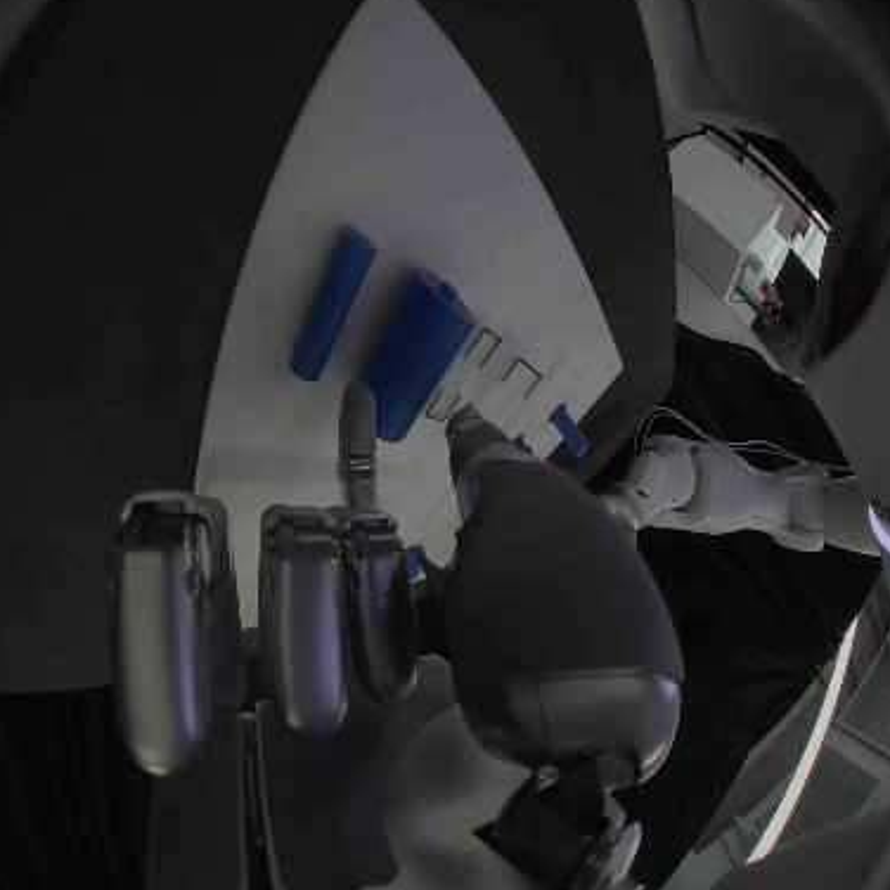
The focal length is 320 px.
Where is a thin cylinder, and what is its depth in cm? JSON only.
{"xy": [330, 304], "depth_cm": 10.7}
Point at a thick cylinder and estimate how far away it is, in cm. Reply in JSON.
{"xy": [422, 351], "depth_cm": 12.2}
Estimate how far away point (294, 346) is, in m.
0.13
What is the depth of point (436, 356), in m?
0.12
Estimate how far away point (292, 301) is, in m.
0.11
